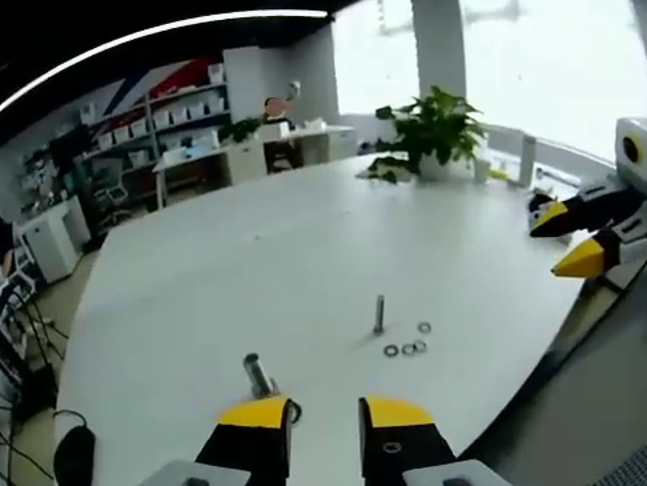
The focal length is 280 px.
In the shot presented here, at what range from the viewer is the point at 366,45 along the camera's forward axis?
297.4cm

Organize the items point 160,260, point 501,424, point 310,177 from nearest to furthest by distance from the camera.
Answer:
point 501,424, point 160,260, point 310,177

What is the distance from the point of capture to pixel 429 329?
1.154 ft

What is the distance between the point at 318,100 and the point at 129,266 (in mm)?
4298

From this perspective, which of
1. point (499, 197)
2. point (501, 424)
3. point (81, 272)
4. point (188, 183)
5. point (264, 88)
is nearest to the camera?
point (501, 424)

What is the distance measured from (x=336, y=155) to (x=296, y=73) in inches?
93.87

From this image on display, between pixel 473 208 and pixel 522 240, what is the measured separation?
203 millimetres

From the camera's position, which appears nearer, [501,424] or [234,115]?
[501,424]

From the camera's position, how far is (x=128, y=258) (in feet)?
2.106

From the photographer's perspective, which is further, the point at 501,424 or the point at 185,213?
the point at 185,213

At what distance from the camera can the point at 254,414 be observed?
0.084m

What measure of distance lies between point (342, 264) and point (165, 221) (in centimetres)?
68.7

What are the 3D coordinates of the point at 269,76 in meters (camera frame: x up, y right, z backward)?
(3.030, -0.943, -4.394)

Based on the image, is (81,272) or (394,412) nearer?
(394,412)

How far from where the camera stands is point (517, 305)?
14.37 inches

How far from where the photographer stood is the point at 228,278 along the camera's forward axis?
507 mm

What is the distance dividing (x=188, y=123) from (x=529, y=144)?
4.722 m

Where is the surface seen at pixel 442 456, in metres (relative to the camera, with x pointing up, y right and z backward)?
(-0.058, 0.034, -0.056)

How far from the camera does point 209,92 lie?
4.083 meters

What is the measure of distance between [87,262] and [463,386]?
3.800 m

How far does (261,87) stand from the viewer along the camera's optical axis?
14.454 feet

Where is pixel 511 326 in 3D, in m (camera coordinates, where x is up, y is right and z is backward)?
(-0.113, 0.275, -0.330)

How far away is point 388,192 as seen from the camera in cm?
87.0
